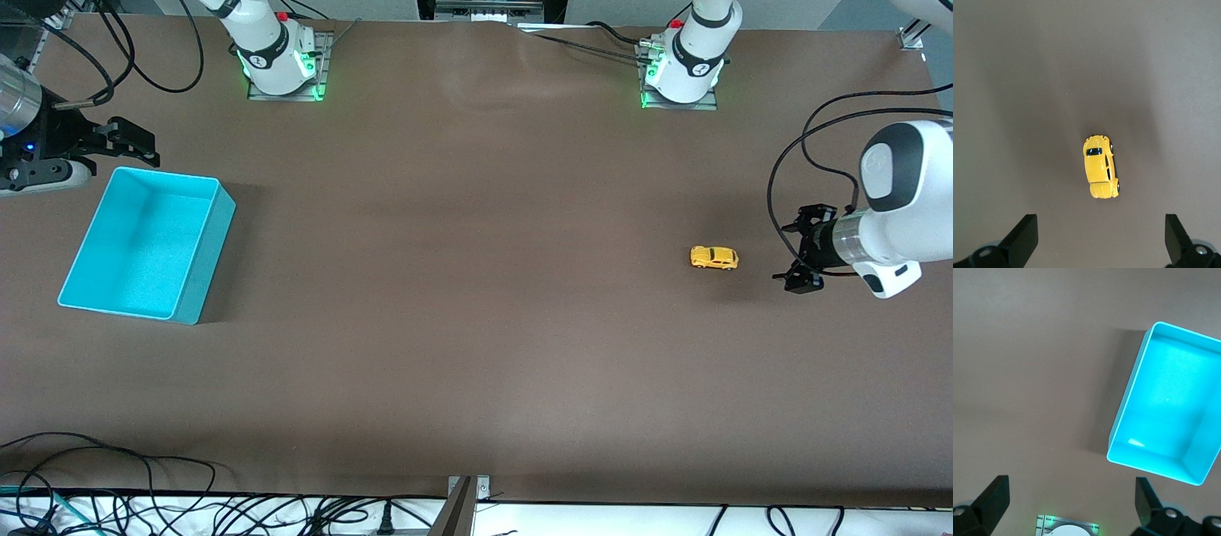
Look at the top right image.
[request] does the gripper need to shift right to line up with the car at (1100, 166)
a: No
b: Yes
[reply] a
[request] How much more forward travel do the fingers need to be level with the car at (1100, 166)?
a: 115 mm
b: 80 mm
c: 164 mm
d: 56 mm
[reply] c
